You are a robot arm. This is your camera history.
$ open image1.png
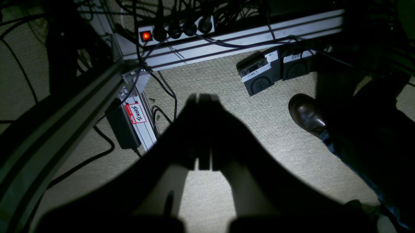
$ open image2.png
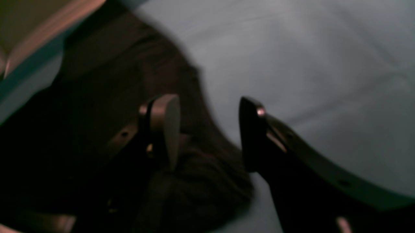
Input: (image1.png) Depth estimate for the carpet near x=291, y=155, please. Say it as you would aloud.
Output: Eighty-five centimetres
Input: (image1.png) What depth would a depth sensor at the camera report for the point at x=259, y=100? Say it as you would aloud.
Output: Sixty-eight centimetres
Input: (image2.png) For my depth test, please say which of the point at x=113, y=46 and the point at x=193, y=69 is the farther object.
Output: The point at x=113, y=46
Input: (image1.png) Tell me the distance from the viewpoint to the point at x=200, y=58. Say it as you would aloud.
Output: Fifty-one centimetres
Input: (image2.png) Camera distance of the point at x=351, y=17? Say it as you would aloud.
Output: Twenty-four centimetres
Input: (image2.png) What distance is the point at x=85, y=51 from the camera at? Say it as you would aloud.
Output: Thirty-seven centimetres
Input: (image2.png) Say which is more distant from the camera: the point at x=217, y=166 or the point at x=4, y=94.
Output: The point at x=4, y=94
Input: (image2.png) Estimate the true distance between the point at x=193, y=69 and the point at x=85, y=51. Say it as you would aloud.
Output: Twenty-six centimetres
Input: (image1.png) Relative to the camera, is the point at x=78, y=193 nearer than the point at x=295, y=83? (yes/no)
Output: No
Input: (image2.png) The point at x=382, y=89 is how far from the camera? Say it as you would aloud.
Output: Twenty centimetres
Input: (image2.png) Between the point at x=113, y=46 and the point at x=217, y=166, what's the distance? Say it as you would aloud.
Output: Thirty-one centimetres
